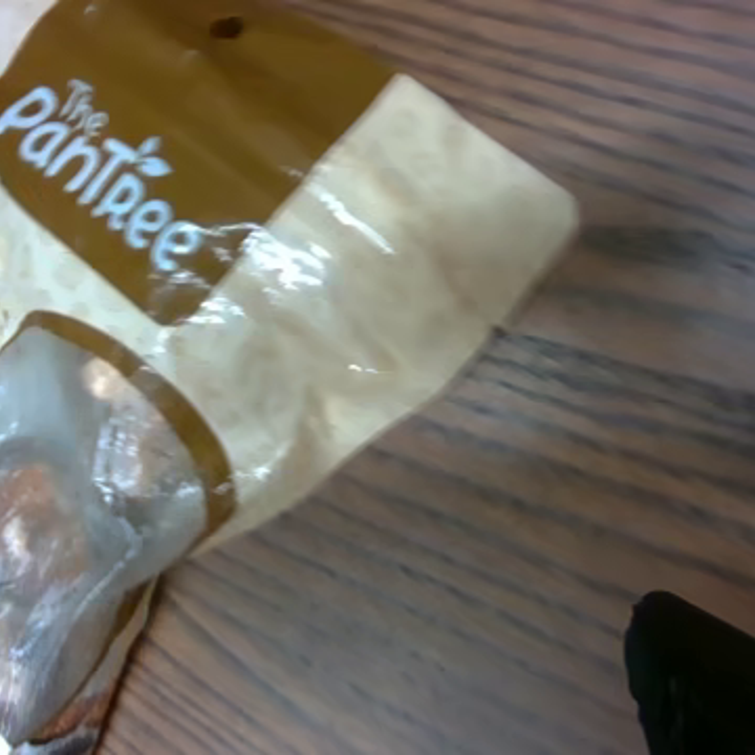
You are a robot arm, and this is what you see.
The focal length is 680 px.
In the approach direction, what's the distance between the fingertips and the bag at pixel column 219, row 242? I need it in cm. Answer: ~5.2cm
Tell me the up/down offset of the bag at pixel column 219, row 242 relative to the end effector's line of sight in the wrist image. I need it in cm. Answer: 4.1cm up
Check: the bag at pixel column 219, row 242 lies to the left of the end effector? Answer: yes
